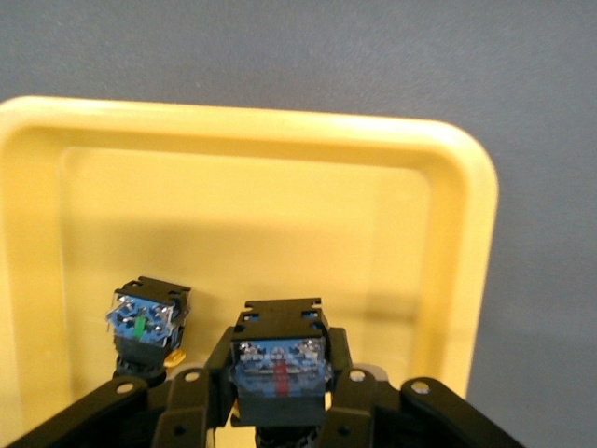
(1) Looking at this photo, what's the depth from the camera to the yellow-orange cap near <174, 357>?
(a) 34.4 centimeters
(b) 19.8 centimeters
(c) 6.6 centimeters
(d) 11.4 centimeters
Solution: (b)
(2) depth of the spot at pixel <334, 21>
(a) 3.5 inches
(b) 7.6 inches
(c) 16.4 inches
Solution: (b)
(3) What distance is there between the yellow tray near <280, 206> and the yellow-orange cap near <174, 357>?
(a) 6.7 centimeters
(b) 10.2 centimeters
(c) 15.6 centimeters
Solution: (b)
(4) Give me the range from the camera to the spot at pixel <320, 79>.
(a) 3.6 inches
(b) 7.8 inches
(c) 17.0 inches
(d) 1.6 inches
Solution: (b)
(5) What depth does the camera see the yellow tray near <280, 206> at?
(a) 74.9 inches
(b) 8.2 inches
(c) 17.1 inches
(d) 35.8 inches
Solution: (b)
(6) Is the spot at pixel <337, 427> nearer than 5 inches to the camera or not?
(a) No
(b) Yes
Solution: (b)
